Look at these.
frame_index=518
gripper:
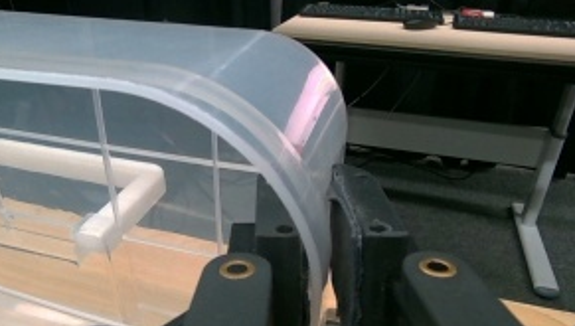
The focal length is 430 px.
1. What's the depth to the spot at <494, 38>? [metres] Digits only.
1.12
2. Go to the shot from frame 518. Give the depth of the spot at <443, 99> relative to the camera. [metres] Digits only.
1.84
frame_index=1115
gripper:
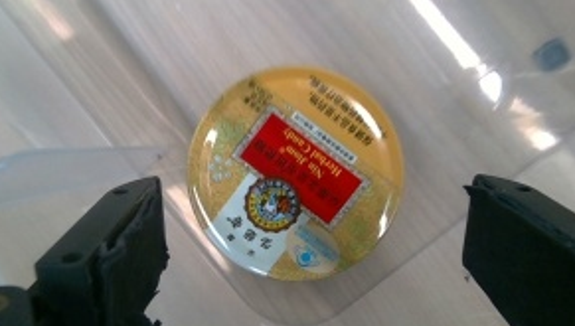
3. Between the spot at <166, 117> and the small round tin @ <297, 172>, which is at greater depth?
spot at <166, 117>
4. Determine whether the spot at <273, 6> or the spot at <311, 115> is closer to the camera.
spot at <311, 115>
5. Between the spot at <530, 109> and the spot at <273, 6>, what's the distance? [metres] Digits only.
0.10
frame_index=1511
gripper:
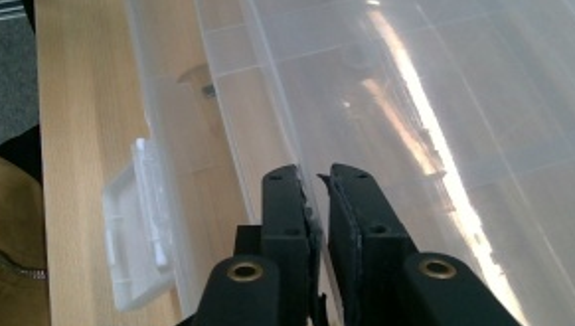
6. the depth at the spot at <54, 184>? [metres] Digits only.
0.30
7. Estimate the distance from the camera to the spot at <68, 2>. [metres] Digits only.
0.38
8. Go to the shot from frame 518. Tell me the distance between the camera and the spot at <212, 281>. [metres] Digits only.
0.07
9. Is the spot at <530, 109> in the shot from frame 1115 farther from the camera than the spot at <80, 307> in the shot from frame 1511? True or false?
False.
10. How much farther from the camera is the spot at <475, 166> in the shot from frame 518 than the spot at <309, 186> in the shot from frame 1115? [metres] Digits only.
1.89
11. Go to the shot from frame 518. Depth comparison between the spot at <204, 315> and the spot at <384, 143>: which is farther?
spot at <384, 143>
